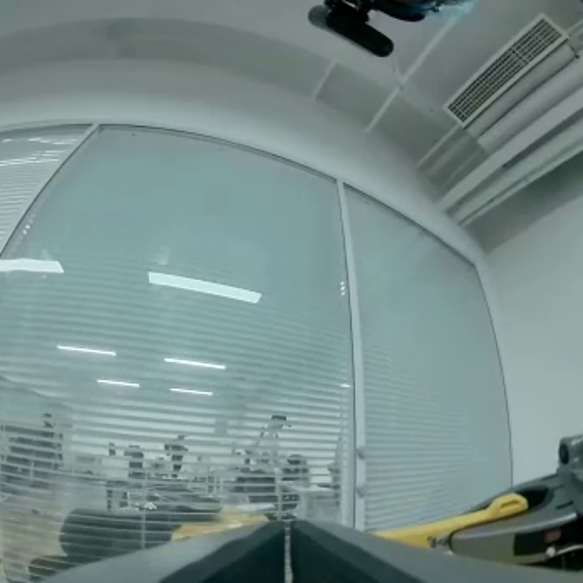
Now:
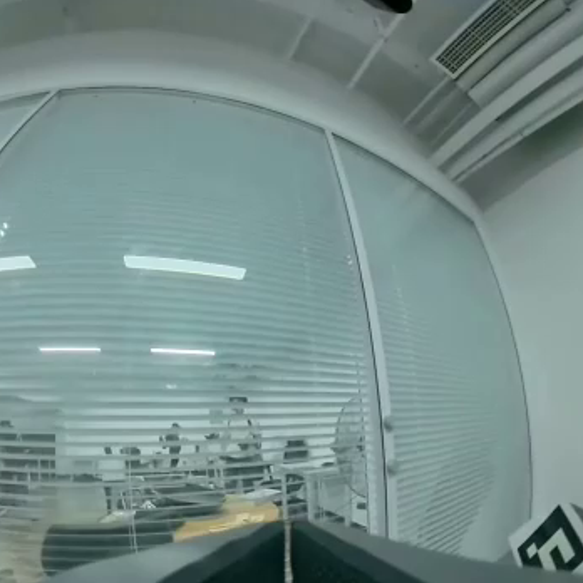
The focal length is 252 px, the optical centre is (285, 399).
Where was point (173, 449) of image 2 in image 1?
[175, 457]
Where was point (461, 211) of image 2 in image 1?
[463, 255]
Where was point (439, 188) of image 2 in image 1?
[443, 233]
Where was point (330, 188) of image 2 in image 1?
[334, 240]
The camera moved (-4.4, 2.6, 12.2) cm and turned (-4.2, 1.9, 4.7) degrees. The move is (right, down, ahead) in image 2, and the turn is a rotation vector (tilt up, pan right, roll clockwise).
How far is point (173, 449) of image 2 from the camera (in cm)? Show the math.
Same point in image 1: (175, 457)
Lens distortion: too large to triangulate
Estimated depth ≈ 41.6 cm
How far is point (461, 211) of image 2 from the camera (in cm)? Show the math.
Same point in image 1: (463, 255)
Lens distortion: too large to triangulate
Estimated depth ≈ 107.7 cm
